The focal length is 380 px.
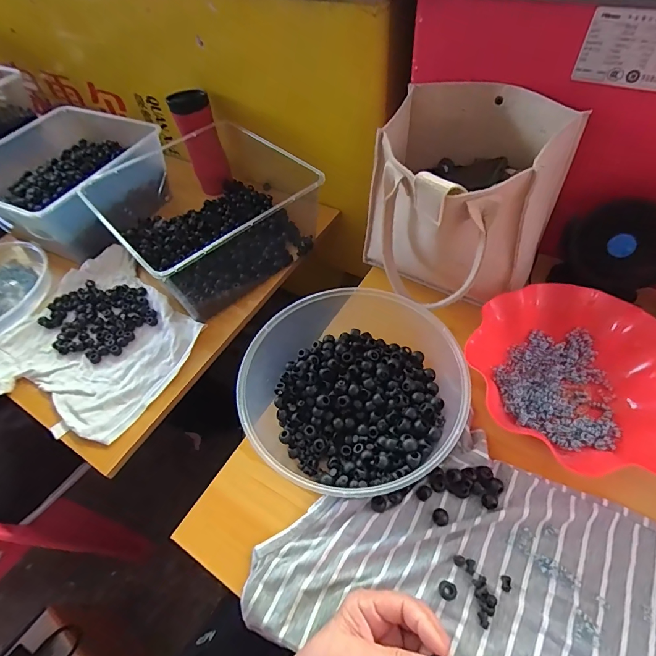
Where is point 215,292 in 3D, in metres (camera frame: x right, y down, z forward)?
(-0.181, -0.057, 0.616)

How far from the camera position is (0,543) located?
0.58 m

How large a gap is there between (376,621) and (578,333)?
1.301 feet

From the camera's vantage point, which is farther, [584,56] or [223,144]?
[223,144]

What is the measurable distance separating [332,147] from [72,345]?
76.4cm

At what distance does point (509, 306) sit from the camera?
1.555ft

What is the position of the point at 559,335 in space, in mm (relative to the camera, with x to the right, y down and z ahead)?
(296, 10, 488)

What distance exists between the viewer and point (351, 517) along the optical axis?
1.301ft

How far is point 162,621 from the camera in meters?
0.82

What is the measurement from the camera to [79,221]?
683 millimetres

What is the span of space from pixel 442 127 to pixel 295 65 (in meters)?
0.54

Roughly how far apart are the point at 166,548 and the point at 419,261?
0.85m

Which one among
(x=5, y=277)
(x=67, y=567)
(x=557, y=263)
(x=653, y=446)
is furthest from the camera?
(x=67, y=567)

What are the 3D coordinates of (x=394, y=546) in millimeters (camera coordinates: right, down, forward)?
(65, 215, 374)

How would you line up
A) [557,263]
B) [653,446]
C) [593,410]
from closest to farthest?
[653,446]
[593,410]
[557,263]

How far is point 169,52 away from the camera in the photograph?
0.90 meters

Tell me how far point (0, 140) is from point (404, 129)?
838mm

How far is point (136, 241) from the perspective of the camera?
695 mm

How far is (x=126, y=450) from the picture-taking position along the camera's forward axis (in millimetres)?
512

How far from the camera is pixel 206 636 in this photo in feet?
1.54

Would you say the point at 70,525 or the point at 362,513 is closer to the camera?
the point at 362,513

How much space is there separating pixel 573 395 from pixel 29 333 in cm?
81.8

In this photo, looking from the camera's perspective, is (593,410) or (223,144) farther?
(223,144)
